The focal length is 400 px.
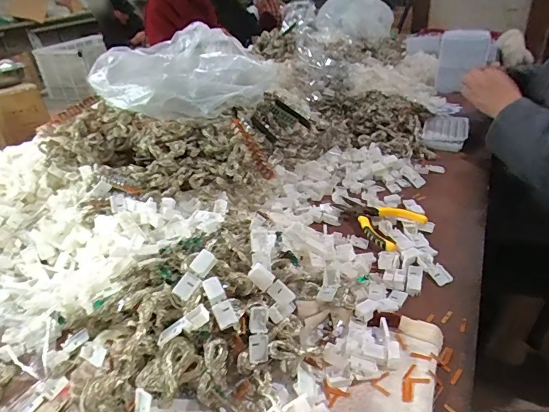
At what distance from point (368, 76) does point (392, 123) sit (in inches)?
12.47

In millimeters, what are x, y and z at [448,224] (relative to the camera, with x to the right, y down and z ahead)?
(279, 30, 638)

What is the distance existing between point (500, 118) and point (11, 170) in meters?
0.931

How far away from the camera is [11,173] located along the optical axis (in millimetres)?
773

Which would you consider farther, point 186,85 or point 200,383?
point 186,85

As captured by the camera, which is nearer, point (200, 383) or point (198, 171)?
point (200, 383)

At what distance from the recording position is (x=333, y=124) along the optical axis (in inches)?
37.34

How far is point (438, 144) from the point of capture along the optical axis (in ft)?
2.866

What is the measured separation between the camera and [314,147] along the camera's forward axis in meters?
0.833

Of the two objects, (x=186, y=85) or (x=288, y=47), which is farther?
(x=288, y=47)

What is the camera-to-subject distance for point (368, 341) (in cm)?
44.9

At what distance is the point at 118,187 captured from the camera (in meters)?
0.644

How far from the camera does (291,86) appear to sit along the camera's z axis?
1049mm

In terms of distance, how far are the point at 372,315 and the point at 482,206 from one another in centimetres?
34.5

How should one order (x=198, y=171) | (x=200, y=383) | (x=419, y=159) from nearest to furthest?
(x=200, y=383) → (x=198, y=171) → (x=419, y=159)

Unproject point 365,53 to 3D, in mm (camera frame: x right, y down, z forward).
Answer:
(289, -485, 1268)

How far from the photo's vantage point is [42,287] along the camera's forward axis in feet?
1.859

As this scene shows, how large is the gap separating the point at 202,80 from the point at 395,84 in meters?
0.688

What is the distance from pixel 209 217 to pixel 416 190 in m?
0.403

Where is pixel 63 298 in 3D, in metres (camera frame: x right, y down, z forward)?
(-0.273, 0.119, 0.515)

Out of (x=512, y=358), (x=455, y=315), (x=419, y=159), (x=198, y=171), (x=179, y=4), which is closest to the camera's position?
(x=455, y=315)

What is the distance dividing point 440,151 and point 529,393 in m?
0.823

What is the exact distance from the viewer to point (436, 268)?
0.545 metres
